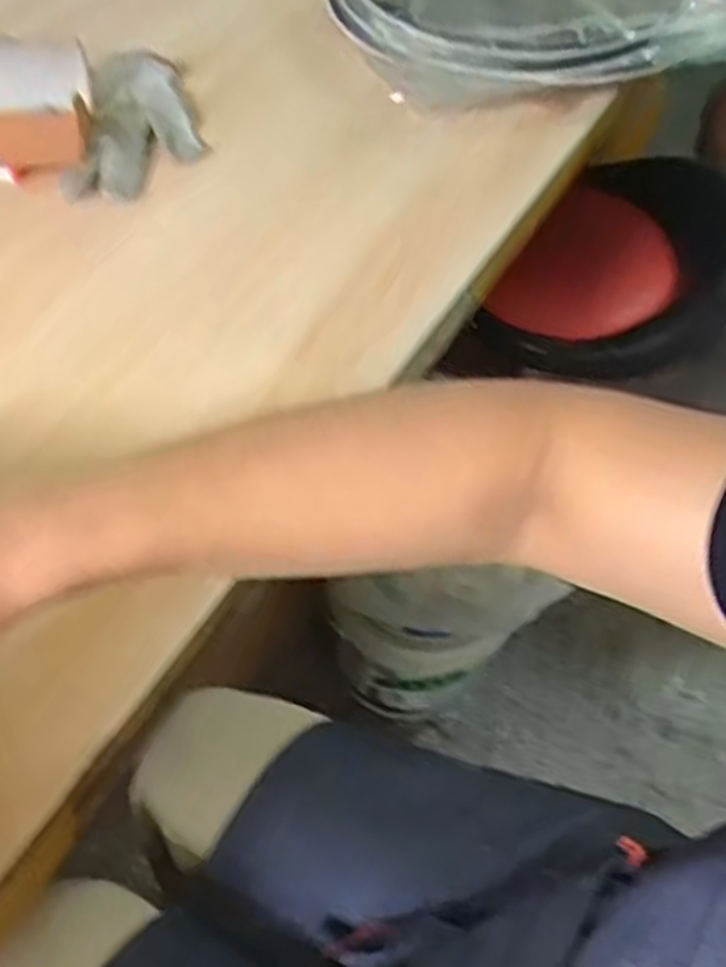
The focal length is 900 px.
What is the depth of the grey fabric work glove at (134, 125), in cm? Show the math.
Opposite edges: (132, 50), (132, 201)
Physical size ≈ 12.9 cm
Size in pixels = 201 − 50 = 151 px
Depth = focal length × physical size / size in pixels = 900 × 12.9 / 151 = 76.9 cm
